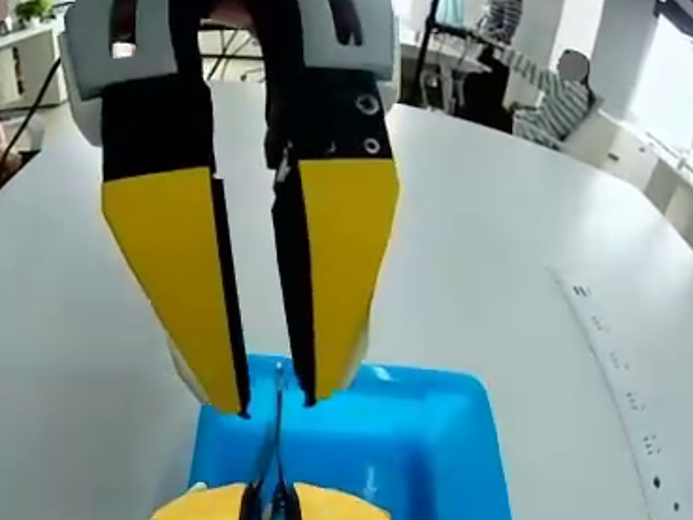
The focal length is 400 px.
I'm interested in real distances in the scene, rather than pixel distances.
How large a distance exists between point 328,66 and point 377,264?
4.4cm

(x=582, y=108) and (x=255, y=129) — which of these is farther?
(x=582, y=108)

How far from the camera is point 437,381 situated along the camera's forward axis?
0.169m

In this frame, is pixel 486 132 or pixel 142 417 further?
pixel 486 132

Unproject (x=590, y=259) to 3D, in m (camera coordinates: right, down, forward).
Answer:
(0.295, -0.010, 0.415)

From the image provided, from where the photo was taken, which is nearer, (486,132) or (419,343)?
(419,343)

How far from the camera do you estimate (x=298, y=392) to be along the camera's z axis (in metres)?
0.164

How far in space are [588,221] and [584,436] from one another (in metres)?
0.384

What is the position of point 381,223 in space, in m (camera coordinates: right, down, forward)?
(0.007, -0.007, 0.079)

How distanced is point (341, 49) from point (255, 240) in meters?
0.231

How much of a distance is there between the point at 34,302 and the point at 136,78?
223 mm

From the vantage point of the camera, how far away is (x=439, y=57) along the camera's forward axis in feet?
6.092

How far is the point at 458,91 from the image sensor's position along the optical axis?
84.70 inches

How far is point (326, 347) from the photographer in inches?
2.98

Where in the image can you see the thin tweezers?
[275,451]

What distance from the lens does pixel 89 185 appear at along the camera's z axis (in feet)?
1.053

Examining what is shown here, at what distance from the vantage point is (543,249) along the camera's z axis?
396 millimetres

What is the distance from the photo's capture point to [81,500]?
12.6cm
